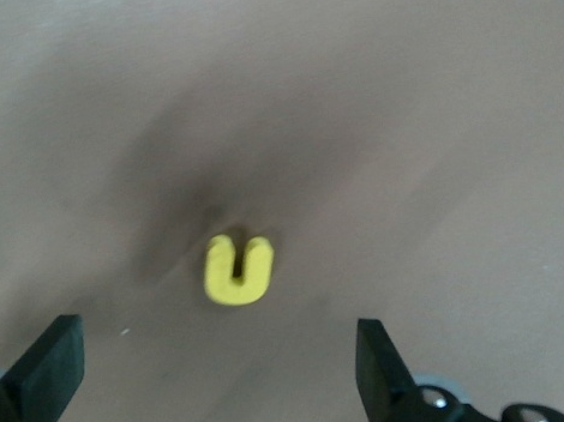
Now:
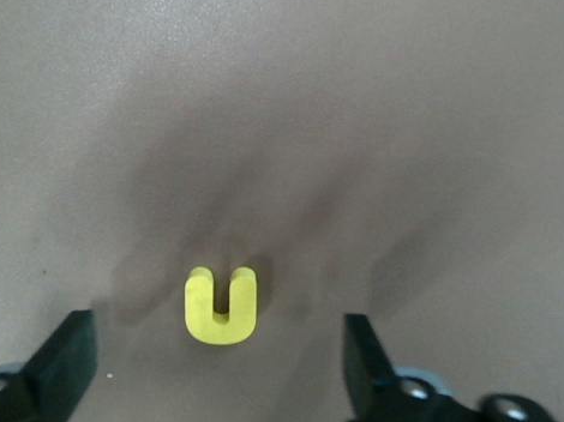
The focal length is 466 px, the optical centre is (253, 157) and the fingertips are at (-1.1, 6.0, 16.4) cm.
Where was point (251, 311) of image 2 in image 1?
[265, 276]
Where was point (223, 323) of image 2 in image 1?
[239, 286]
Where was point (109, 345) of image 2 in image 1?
[126, 304]
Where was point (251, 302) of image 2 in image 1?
[265, 269]
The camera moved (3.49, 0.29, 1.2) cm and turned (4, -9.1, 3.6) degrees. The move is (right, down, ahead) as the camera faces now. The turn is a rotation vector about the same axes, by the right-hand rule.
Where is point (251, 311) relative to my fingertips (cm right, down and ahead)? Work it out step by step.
In image 1: (265, 276)
Lens distortion: small
Without the rotation = (265, 276) rotated by (-4, 9.1, -3.6) degrees = (350, 311)
Shift in x = 350 - 251 = 99 px
Pixels from centre = 350 - 253 = 97 px
Depth = (focal length * move right - pixels from centre * move ahead) / shift = (466 * 3.49 - 97 * 1.2) / 99 = (1626.34 - 116.4) / 99 = 1509.94 / 99 = 15.3 cm
Right of the camera = (x - centre x) * depth / focal length = (251 - 253) * 15.3 / 466 = -0.1 cm
Down from the camera = (y - centre y) * depth / focal length = (311 - 157) * 15.3 / 466 = 5.1 cm
From the fingertips = (right, down, depth) - fingertips = (-0.1, 5.1, 15.3) - (-1.1, 6.0, 16.4) = (1.0, -0.9, -1.1) cm
Would closing now pinch that exact spot? maybe
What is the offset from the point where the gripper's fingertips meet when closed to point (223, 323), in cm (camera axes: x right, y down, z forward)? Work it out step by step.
In image 1: (239, 286)
Lens distortion: small
Without the rotation = (239, 286) rotated by (-4, 9.1, -3.6) degrees = (323, 322)
Shift in x = 323 - 223 = 100 px
Pixels from centre = 323 - 253 = 70 px
Depth = (focal length * move right - pixels from centre * move ahead) / shift = (466 * 3.49 - 70 * 1.2) / 100 = (1626.34 - 84) / 100 = 1542.34 / 100 = 15.4 cm
Right of the camera = (x - centre x) * depth / focal length = (223 - 253) * 15.4 / 466 = -1.0 cm
Down from the camera = (y - centre y) * depth / focal length = (323 - 157) * 15.4 / 466 = 5.5 cm
From the fingertips = (right, down, depth) - fingertips = (-1.0, 5.5, 15.4) - (-1.1, 6.0, 16.4) = (0.1, -0.5, -1.0) cm
Would closing now pinch that exact spot? yes
